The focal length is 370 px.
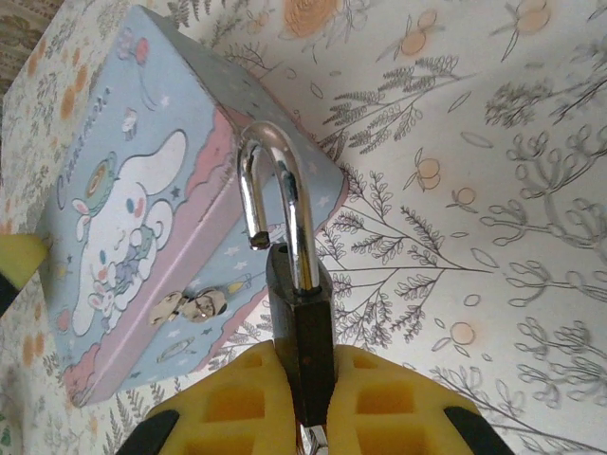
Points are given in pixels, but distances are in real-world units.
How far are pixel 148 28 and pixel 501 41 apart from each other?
0.15 m

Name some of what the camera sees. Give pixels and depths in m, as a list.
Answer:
- padlock (303, 317): 0.073 m

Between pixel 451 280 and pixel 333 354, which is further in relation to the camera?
pixel 451 280

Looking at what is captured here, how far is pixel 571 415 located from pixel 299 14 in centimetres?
23.0

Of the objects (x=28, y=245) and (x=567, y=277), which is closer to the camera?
(x=567, y=277)

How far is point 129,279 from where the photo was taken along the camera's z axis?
6.47 inches

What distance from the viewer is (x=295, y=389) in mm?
80

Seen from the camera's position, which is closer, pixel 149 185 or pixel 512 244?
pixel 512 244

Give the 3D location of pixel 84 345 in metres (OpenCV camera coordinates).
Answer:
(-0.113, 0.060, 0.187)

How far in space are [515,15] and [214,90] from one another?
12.2 cm

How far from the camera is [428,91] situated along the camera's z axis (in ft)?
0.54

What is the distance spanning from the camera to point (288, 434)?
0.202ft

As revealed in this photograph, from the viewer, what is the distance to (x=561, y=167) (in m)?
0.13

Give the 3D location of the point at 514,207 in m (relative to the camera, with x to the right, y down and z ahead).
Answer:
(0.079, -0.008, 0.139)

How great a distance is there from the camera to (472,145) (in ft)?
0.49

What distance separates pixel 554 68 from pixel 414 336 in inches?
4.59

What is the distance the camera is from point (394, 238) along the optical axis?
16.8 centimetres

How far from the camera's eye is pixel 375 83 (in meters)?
0.18
